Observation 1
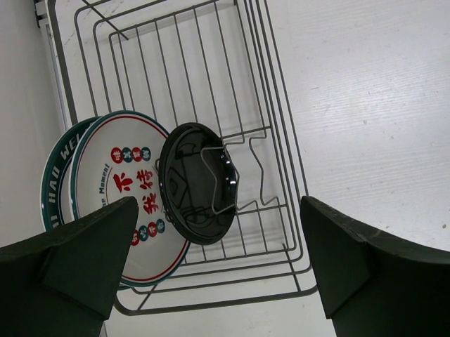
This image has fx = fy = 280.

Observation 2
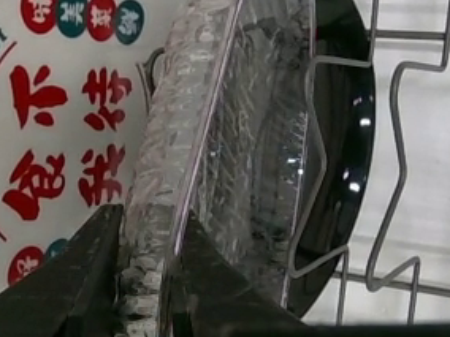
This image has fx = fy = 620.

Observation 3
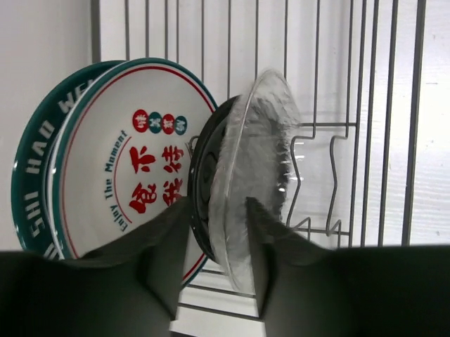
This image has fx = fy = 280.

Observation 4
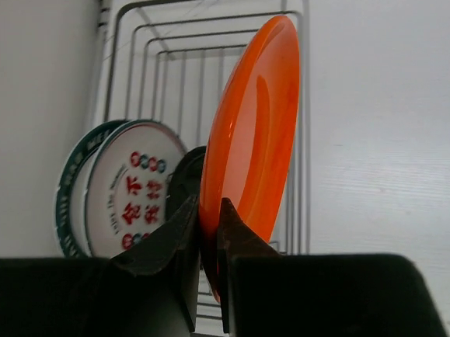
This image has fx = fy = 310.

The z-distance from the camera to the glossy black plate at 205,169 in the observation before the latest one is 19.7 centimetres.
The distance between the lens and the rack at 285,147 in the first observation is 39.3 centimetres.
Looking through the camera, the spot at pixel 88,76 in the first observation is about 43.7 centimetres away.
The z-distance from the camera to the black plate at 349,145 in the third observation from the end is 27.0 centimetres.
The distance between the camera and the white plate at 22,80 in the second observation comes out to 20.5 centimetres.
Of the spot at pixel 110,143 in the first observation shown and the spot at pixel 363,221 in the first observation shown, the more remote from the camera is the spot at pixel 363,221 in the first observation shown.
